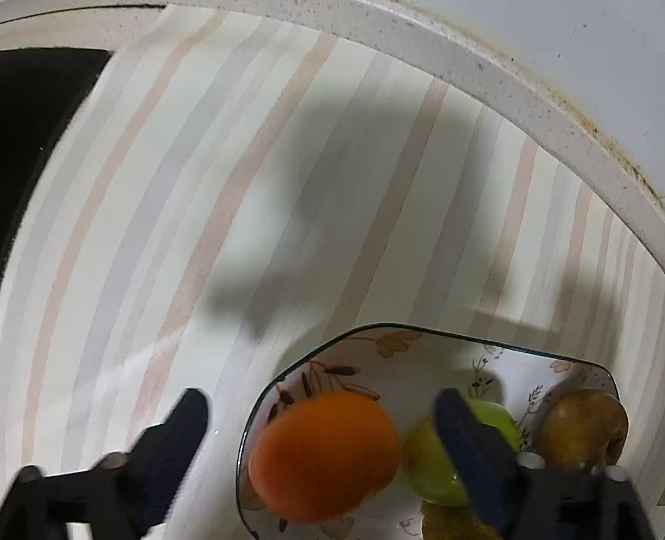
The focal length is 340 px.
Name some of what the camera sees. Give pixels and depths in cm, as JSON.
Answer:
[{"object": "floral plate", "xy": [318, 361], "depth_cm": 14.6}, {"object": "white wall ledge", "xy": [482, 55], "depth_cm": 16.1}, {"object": "orange", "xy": [323, 464], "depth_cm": 10.6}]

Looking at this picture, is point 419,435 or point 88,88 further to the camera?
point 88,88

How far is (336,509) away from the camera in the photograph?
0.351 ft

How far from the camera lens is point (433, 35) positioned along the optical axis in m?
0.162

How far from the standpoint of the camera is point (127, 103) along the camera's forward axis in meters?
0.170

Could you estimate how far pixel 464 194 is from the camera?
19.2 cm

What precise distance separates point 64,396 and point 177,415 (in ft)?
0.444

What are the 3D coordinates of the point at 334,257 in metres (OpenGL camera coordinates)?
(0.001, 0.006, -0.177)

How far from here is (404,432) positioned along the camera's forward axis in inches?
6.47

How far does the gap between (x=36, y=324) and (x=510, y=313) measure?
0.301m

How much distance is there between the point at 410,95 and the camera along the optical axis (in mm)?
194

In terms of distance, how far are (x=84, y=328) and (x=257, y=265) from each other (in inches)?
4.39

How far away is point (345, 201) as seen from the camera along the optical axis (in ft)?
0.595

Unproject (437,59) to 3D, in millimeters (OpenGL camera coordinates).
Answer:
(69, 138, -181)

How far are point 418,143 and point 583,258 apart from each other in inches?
6.00

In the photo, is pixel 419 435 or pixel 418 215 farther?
pixel 418 215

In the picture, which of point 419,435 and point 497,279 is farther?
point 497,279

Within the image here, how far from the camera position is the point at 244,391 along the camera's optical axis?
0.539ft
